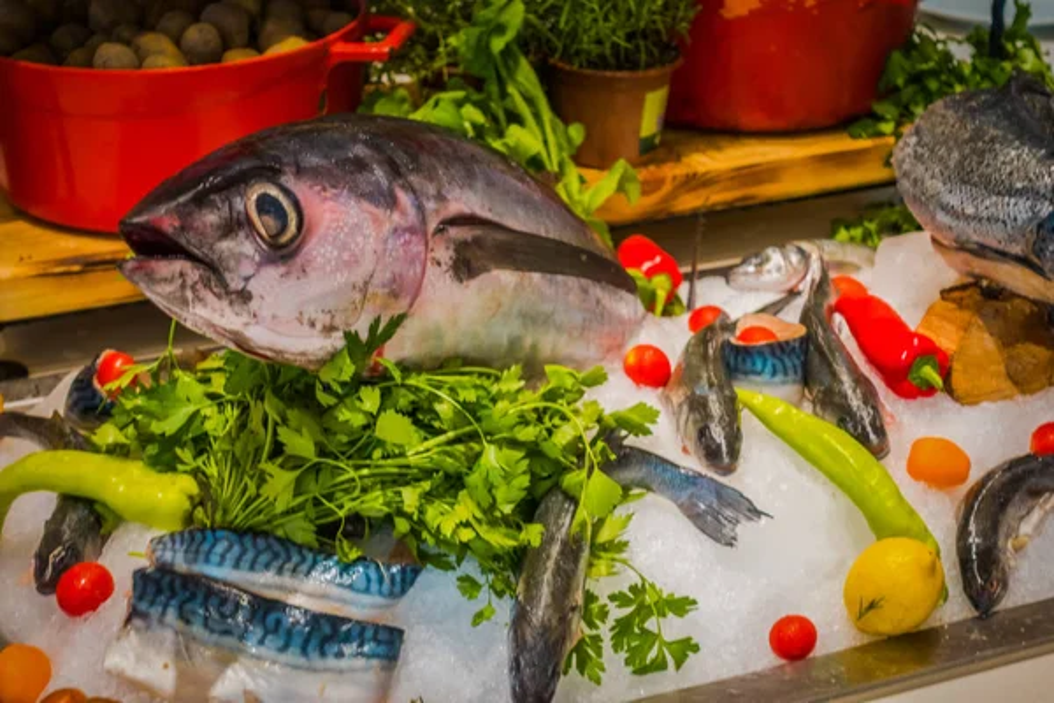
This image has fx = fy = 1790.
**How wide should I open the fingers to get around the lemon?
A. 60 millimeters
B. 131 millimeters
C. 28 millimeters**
A. 60 millimeters

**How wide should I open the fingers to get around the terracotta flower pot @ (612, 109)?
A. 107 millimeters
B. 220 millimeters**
A. 107 millimeters

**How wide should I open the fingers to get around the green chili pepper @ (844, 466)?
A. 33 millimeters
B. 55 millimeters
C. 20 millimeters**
A. 33 millimeters

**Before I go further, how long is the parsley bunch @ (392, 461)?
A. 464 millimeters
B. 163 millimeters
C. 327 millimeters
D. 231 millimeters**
C. 327 millimeters

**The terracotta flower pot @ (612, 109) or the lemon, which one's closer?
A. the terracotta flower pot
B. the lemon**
B. the lemon

